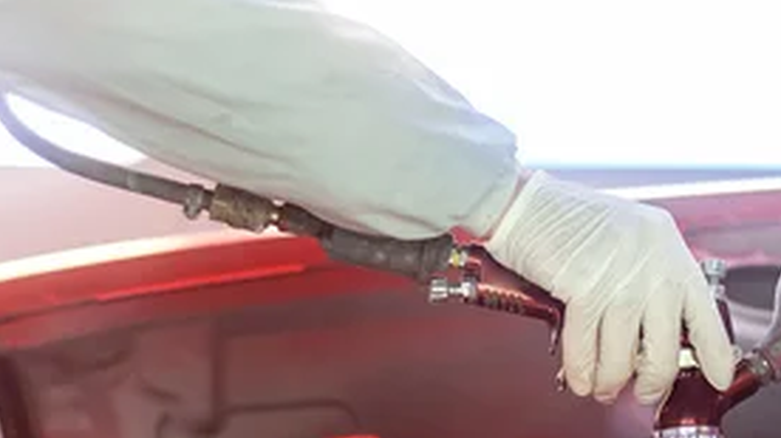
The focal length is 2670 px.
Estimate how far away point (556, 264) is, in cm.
158.0
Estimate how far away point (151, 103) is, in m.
1.50
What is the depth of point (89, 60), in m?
1.48
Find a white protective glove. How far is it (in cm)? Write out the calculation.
Pixel: (615, 286)
Opposite edges: (522, 187), (720, 388)
Apparent span = sqrt((720 - 522)**2 + (388 - 187)**2) = 282 px
Actual span ~ 16.8 cm
Depth = focal length * actual span / apparent span = 2670 * 16.8 / 282 = 159.1 cm
